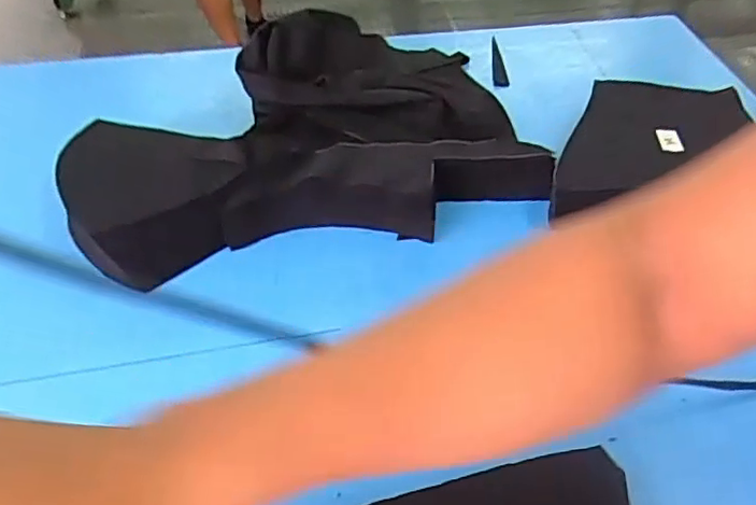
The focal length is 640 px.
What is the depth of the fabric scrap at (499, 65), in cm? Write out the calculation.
Opposite edges: (491, 36), (504, 88)
True span ≈ 7.9 cm
Span in pixels = sqrt((504 - 491)^2 + (88 - 36)^2) = 54 px
Distance = focal length * true span / span in pixels = 640 * 7.9 / 54 = 93.6 cm
